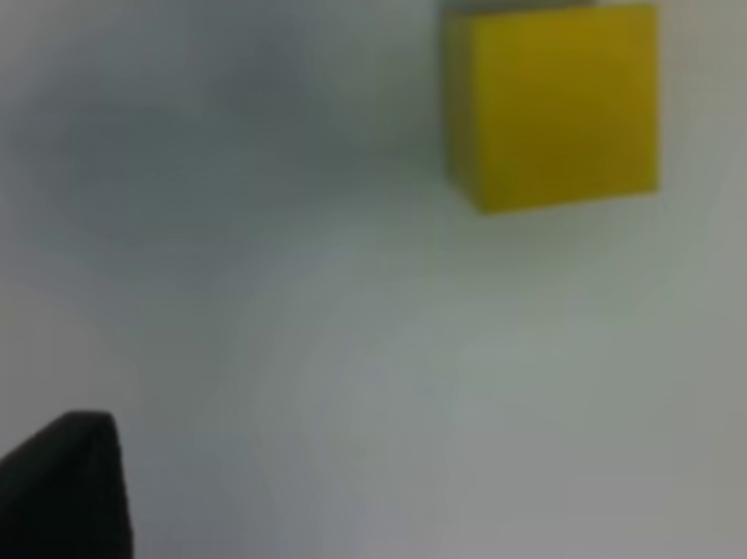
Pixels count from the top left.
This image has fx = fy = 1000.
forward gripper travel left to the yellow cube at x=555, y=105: 8.3 cm
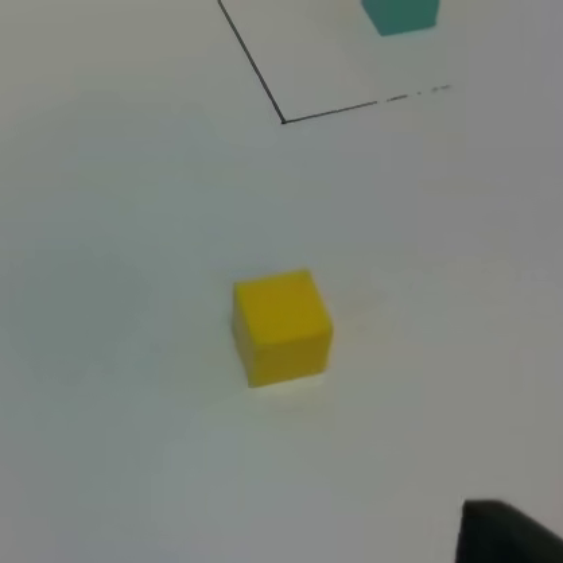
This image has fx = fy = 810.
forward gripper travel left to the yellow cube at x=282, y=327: 23.7 cm
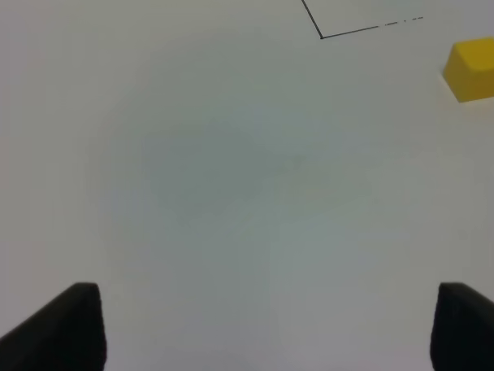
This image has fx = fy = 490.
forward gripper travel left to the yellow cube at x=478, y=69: 33.8 cm
